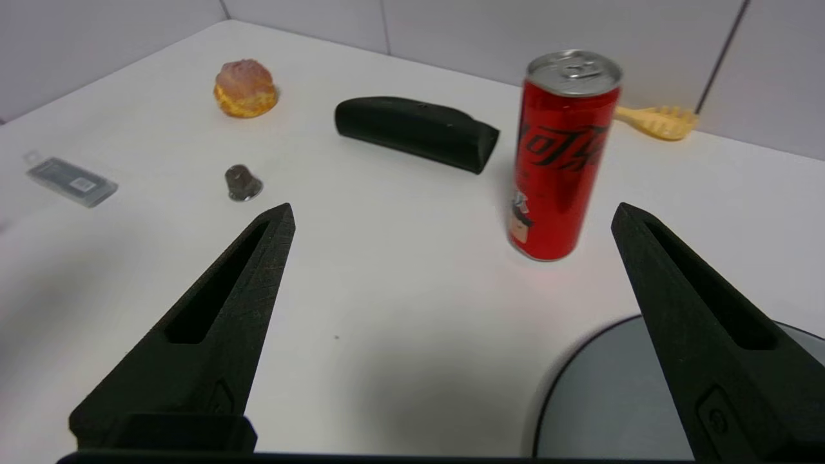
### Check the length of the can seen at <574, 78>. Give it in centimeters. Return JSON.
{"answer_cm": 15.6}

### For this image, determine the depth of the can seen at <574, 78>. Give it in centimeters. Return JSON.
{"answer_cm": 23.3}

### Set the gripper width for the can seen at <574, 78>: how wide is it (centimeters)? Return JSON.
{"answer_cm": 5.4}

